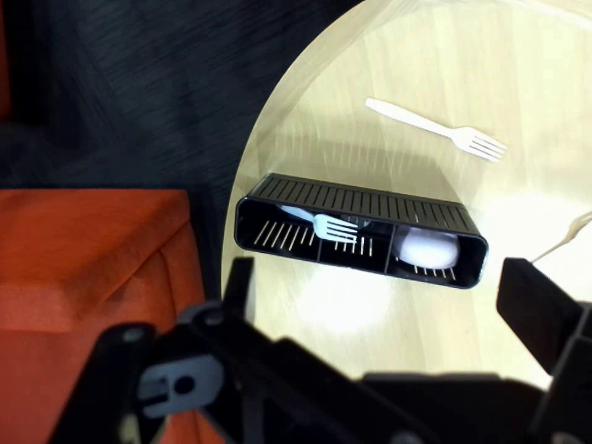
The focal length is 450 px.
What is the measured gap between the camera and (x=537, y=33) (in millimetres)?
464

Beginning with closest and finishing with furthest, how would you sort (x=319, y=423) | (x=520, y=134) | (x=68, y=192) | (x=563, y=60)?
1. (x=319, y=423)
2. (x=563, y=60)
3. (x=520, y=134)
4. (x=68, y=192)

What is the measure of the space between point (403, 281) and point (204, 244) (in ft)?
2.577

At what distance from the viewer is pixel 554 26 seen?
459 mm

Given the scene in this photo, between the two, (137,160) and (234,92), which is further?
(137,160)

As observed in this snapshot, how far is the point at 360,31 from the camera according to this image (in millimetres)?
494

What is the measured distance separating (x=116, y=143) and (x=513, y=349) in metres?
1.054

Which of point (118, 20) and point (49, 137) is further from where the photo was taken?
point (49, 137)

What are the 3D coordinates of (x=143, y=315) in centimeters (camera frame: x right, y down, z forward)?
(-28.3, 17.4, 83.9)

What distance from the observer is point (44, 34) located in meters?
1.133

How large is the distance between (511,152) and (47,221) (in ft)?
2.686

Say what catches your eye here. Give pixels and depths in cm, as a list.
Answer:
- table (546, 68): 47.3 cm
- black caddy (360, 197): 51.9 cm

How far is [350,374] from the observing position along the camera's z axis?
26.26 inches

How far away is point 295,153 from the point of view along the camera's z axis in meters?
0.559

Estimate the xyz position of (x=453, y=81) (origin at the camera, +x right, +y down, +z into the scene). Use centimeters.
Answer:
(17.1, -15.2, 49.4)

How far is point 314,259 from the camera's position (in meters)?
0.488

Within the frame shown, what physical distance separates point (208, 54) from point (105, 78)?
288 mm

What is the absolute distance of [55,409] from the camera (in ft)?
3.181
